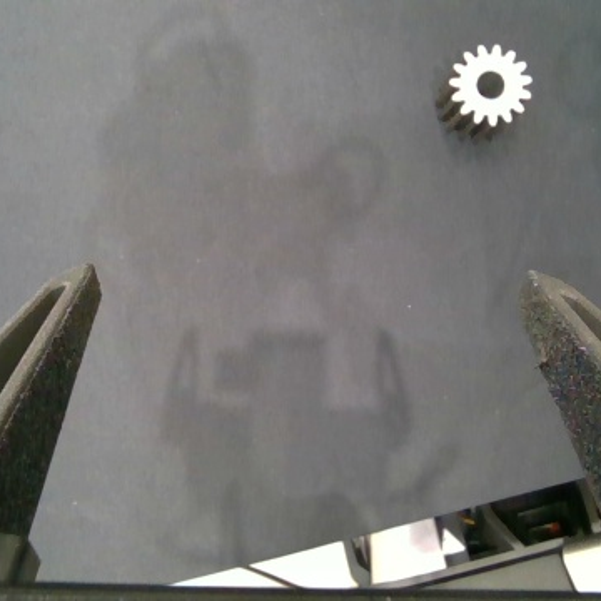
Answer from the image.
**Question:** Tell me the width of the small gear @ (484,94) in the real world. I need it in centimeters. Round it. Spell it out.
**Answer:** Four centimetres

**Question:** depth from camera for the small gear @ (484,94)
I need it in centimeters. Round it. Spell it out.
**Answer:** Twenty-nine centimetres

